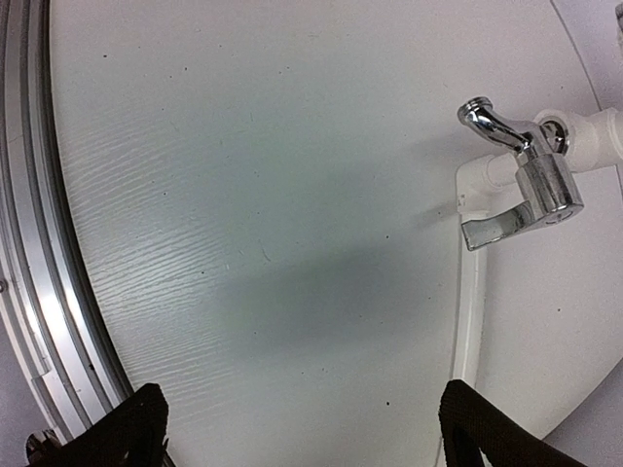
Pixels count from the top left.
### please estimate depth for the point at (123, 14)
Somewhere near 0.240 meters.

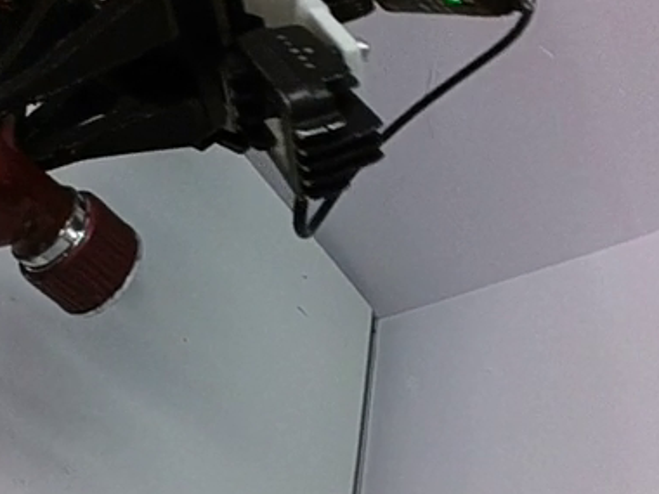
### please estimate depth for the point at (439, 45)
Somewhere near 0.762 meters.

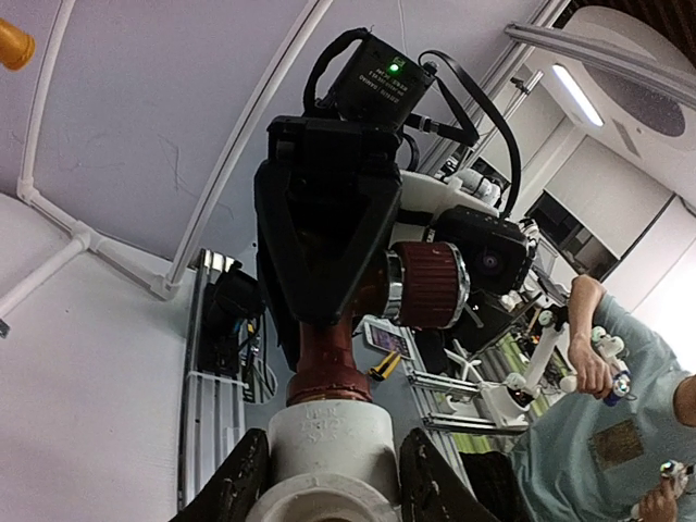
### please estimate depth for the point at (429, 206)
Somewhere near 0.193 meters.

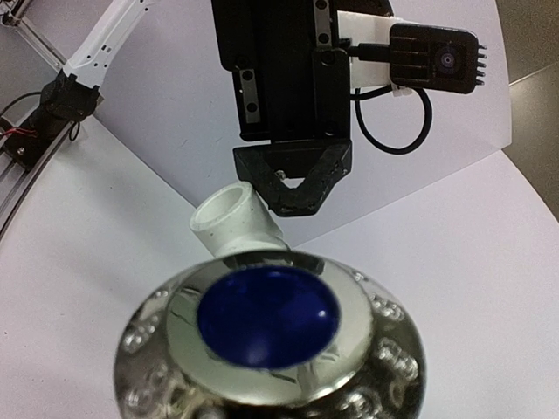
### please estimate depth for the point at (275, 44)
Somewhere near 0.145 meters.

